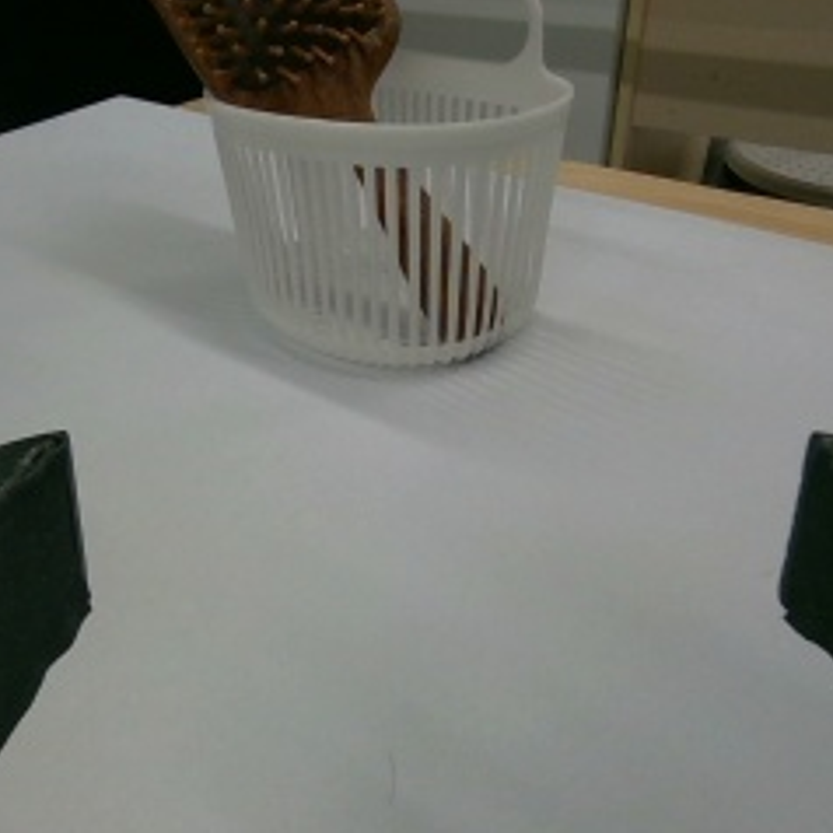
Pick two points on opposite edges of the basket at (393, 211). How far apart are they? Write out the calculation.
Physical span ≈ 12.1 cm
Edges: (250, 258), (558, 155)
Apparent span = sqrt((558 - 250)^2 + (258 - 155)^2) = 325 px
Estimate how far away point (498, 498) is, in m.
0.239
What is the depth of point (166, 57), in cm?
123.8
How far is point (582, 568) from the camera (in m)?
0.215
